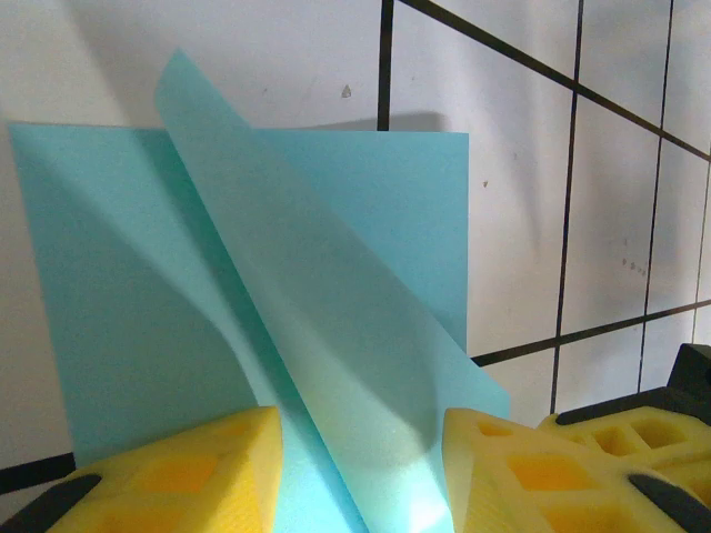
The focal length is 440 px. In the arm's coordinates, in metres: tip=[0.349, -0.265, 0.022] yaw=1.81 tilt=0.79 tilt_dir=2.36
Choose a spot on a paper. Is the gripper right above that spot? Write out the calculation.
Paper: at (376, 369)
Where the gripper would land: (341, 419)
Gap right in the picture ≈ 0.009 m
Gap up in the picture ≈ 0.010 m
Picture right, in the arm's axes = (cos(yaw), sin(yaw)) = (cos(1.81), sin(1.81)) = (-0.237, 0.972)
Picture up, in the arm's axes = (-sin(yaw), cos(yaw)) = (-0.972, -0.237)
Move = gap right × picture right + gap up × picture up = 0.009 × (-0.237, 0.972) + 0.010 × (-0.972, -0.237) = (-0.012, 0.006) m
Goal = tip + move = (0.349, -0.265) + (-0.012, 0.006) = (0.337, -0.259) m
Distance to move = √((-0.012)² + 0.006²) = 0.013 m
Lined up (within 0.02 m)? 0.013 < 0.02, so yes
